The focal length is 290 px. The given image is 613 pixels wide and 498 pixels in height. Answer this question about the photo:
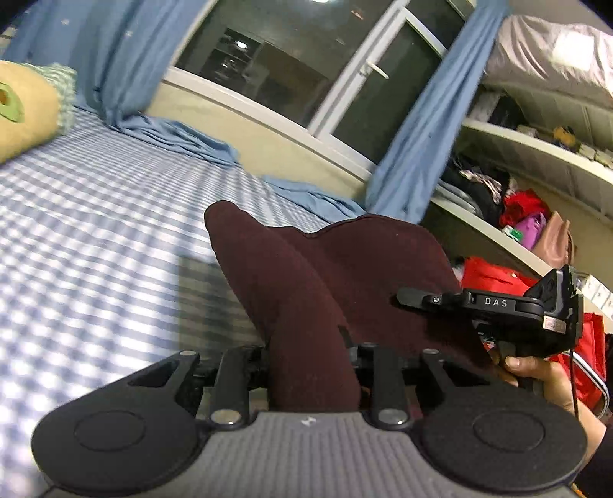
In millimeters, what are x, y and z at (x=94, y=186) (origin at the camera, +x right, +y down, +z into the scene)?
(-405, -149, 401)

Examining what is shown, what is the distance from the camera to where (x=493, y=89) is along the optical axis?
119.1 centimetres

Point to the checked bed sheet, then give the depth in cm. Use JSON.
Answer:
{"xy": [96, 238], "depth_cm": 30.5}

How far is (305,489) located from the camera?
0.039 metres

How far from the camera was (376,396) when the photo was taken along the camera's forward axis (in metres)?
0.069

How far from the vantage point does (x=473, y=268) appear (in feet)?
2.570

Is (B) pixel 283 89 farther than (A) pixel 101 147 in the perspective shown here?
Yes

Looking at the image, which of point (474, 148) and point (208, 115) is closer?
point (208, 115)

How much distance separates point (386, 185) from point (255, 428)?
1.339 meters

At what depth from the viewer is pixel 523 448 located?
0.124 feet

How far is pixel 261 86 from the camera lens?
1.173m

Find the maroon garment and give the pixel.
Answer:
(345, 276)

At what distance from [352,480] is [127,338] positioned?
261 mm

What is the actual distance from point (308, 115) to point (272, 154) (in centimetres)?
30.8

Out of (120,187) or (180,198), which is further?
(180,198)

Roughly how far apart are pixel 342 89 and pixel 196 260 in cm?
130.0

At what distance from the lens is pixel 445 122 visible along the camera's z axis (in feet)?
3.900

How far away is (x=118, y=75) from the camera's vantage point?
2.257 ft

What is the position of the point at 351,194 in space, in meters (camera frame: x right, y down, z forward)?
(0.213, -0.384, 1.474)
